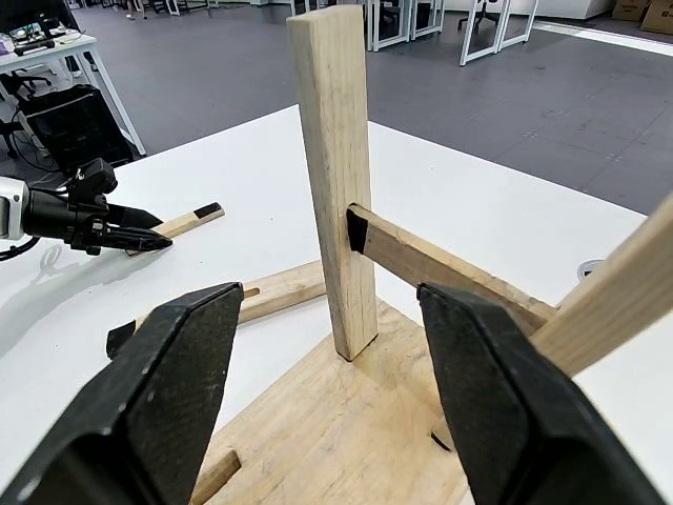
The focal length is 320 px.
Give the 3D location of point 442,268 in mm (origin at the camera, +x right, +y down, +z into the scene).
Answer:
(53, -2, 153)

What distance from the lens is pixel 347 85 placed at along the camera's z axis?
15.0cm

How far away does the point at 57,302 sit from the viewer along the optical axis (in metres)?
0.372

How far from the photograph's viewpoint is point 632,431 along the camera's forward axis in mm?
225

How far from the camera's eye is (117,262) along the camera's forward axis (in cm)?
41.3

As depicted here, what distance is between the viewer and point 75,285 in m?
0.389

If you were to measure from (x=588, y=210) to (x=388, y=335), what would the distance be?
1.065ft

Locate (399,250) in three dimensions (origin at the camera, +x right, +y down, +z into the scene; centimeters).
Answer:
(3.6, -1.2, 16.9)

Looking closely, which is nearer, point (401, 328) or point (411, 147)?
point (401, 328)

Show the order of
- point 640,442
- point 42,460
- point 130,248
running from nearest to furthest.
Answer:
1. point 42,460
2. point 640,442
3. point 130,248

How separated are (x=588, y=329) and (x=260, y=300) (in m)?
0.257

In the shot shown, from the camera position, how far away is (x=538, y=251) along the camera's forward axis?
1.164 feet

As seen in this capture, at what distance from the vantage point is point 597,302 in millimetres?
103

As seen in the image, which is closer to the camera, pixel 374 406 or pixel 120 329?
pixel 374 406

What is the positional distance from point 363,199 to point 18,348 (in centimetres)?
39.7

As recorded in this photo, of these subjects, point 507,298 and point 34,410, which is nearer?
point 507,298

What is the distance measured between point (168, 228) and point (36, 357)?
0.199 m

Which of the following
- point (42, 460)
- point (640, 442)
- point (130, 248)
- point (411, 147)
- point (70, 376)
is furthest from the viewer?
point (411, 147)

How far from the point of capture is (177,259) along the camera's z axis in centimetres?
40.6

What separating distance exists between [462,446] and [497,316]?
0.032 meters

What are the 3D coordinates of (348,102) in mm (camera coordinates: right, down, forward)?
(8, -82, 154)

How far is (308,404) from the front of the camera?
23.2 centimetres
